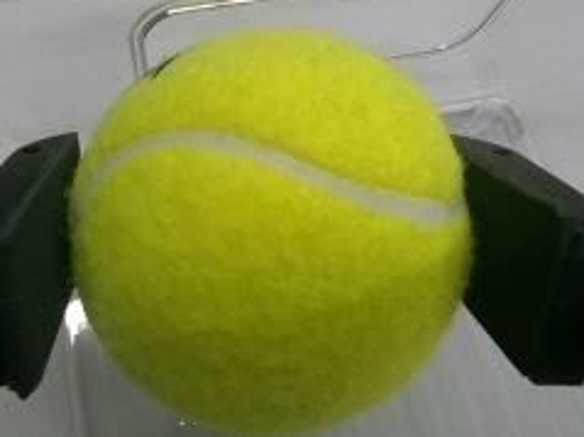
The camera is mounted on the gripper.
When you look at this photo, can you tell me which of the two, the spot at (67, 372) or the tennis ball at (270, 228), is positioned farther away from the camera that took it? the spot at (67, 372)
What's the z-distance of the spot at (245, 162) from the camera? 7.4cm
Calculate the distance from the spot at (370, 216) to the tennis ball at (270, 228). 1.4cm
14cm: is the spot at (184, 174) farther than that from the camera? Reply YES or NO. NO
Find the distance between the spot at (331, 59) and the spot at (184, 174). 3.0cm
What's the distance to the spot at (455, 218) from the camera position? 8.9cm
Judge whether the spot at (370, 216) lies more than 4cm away from the camera. Reply YES or NO. YES
